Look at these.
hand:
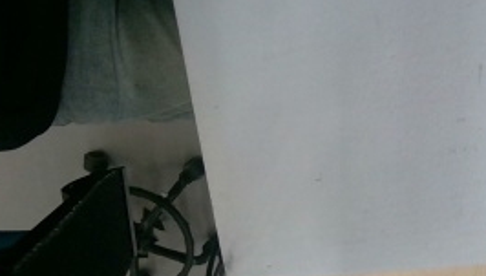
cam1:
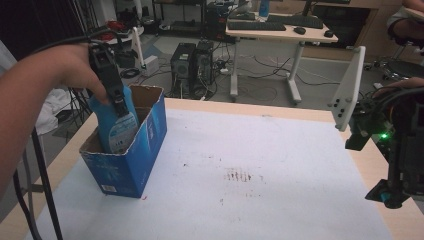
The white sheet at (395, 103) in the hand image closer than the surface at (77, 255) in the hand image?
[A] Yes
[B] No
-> [B] No
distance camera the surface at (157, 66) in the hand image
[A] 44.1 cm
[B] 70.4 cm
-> [A] 44.1 cm
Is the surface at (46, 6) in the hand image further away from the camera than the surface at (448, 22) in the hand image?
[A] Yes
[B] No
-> [A] Yes
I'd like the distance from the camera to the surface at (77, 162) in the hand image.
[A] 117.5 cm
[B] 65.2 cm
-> [A] 117.5 cm
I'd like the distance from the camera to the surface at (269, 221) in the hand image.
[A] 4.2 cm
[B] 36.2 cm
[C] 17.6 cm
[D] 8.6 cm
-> [B] 36.2 cm
